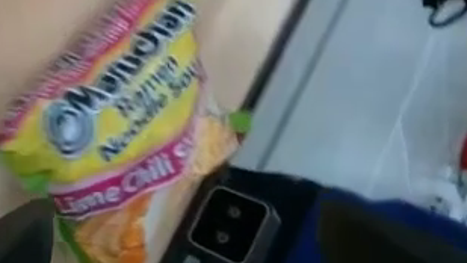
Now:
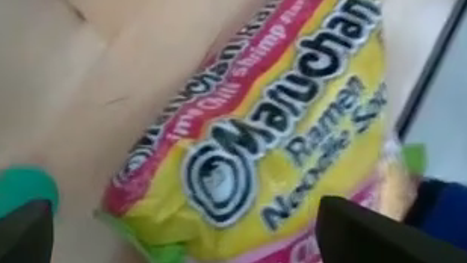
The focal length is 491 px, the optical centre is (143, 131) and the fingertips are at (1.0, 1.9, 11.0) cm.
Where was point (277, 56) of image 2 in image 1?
[118, 42]
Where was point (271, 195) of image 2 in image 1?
[105, 137]
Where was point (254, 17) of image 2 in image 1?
[108, 13]
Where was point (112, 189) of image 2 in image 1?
out of view
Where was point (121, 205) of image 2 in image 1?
out of view
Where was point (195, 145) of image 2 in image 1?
[52, 104]
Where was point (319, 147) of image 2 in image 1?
[142, 105]
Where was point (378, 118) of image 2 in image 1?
[190, 87]
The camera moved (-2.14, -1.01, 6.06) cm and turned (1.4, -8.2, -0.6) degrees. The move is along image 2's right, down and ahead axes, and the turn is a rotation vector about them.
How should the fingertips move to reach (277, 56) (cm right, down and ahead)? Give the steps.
Same point in image 1: (118, 42)
Lens distortion: small
With the camera's turn undone = (118, 42) rotated by (-1.4, 8.2, 0.6) degrees = (189, 54)
Parallax in x = 189 − 277 = -88 px
Pixels from centre = 189 − 143 = 46 px
Depth = (focal length × move right − pixels from centre × move ahead) ÷ parallax = (491 × (-2.14) − 46 × 6.06) ÷ (-88) = (-1050.74 − 278.76) ÷ (-88) = -1329.5 ÷ (-88) = 15.1 cm
Right of the camera = (x − centre x) × depth ÷ focal length = (277 − 143) × 15.1 ÷ 491 = 4.1 cm
Down from the camera = (y − centre y) × depth ÷ focal length = (56 − 131) × 15.1 ÷ 491 = -2.3 cm
Offset = (right, down, depth) − fingertips = (4.1, -2.3, 15.1) − (1.0, 1.9, 11.0) = (3.1, -4.2, 4.1) cm
Between the fingers? no
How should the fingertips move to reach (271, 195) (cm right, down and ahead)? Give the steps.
Same point in image 1: (105, 137)
Lens distortion: small
With the camera's turn undone = (105, 137) rotated by (-1.4, 8.2, 0.6) degrees = (175, 149)
Parallax in x = 175 − 271 = -96 px
Pixels from centre = 175 − 143 = 32 px
Depth = (focal length × move right − pixels from centre × move ahead) ÷ parallax = (491 × (-2.14) − 32 × 6.06) ÷ (-96) = (-1050.74 − 193.92) ÷ (-96) = -1244.66 ÷ (-96) = 13.0 cm
Right of the camera = (x − centre x) × depth ÷ focal length = (271 − 143) × 13.0 ÷ 491 = 3.4 cm
Down from the camera = (y − centre y) × depth ÷ focal length = (195 − 131) × 13.0 ÷ 491 = 1.7 cm
Offset = (right, down, depth) − fingertips = (3.4, 1.7, 13.0) − (1.0, 1.9, 11.0) = (2.4, -0.2, 2.0) cm
Between the fingers? no
